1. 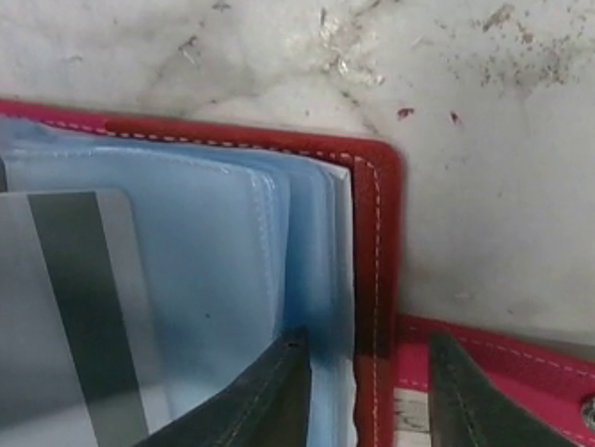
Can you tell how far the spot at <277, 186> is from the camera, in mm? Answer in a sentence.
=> Measured from the camera, the spot at <277, 186> is 130 mm away.
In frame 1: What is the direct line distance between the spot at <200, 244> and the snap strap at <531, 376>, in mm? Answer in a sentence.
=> Going straight from the spot at <200, 244> to the snap strap at <531, 376> covers 74 mm.
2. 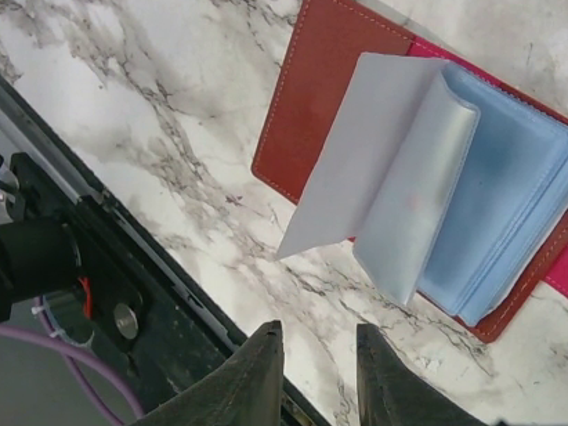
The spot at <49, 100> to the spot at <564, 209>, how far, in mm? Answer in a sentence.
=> The spot at <564, 209> lies at a distance from the spot at <49, 100> of about 404 mm.
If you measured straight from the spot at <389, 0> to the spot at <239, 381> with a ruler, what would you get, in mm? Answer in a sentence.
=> The direct distance between the spot at <389, 0> and the spot at <239, 381> works out to 206 mm.
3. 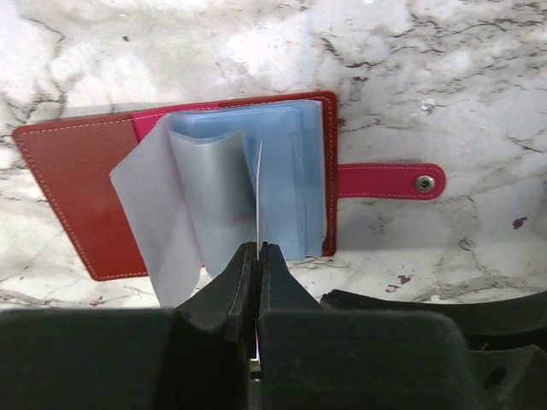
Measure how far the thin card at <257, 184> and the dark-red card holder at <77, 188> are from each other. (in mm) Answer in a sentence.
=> The straight-line distance between the thin card at <257, 184> and the dark-red card holder at <77, 188> is 97 mm.
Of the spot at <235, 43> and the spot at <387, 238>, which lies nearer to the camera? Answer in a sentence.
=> Of the spot at <235, 43> and the spot at <387, 238>, the one in front from the camera's view is the spot at <235, 43>.
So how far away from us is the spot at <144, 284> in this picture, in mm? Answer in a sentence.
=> Relative to the camera, the spot at <144, 284> sits at a depth of 235 mm.
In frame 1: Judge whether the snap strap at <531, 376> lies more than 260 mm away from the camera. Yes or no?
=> no
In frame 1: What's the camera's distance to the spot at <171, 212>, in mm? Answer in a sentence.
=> The distance between the lens and the spot at <171, 212> is 142 mm.
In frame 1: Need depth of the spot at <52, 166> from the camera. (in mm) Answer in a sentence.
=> The z-distance from the camera to the spot at <52, 166> is 146 mm.
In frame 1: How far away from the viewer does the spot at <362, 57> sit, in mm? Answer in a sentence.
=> The estimated depth of the spot at <362, 57> from the camera is 122 mm.
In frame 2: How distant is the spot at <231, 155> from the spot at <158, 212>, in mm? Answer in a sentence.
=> The spot at <158, 212> and the spot at <231, 155> sit about 90 mm from each other.
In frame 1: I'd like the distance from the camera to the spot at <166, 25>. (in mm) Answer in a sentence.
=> The spot at <166, 25> has a depth from the camera of 132 mm.
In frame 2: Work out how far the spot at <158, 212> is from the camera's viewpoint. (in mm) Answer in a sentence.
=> The spot at <158, 212> has a depth from the camera of 398 mm.
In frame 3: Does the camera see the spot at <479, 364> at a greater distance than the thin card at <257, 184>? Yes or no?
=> no
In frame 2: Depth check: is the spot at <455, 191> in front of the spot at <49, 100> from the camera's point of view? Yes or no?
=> yes
